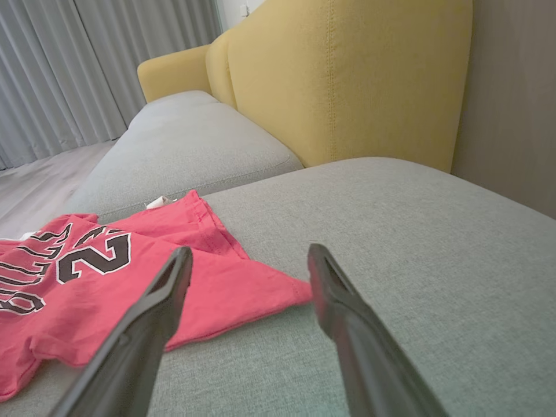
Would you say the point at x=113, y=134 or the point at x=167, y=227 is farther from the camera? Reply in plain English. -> The farther one is the point at x=113, y=134.
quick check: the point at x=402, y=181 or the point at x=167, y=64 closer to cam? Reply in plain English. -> It's the point at x=402, y=181.
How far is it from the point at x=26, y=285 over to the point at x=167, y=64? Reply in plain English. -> About 2609 millimeters, straight-line.
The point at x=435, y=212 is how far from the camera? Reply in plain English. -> Maybe 299 millimeters.
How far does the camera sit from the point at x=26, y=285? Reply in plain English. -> Close to 246 millimeters.
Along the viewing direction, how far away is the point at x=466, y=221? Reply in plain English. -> Around 279 millimeters.
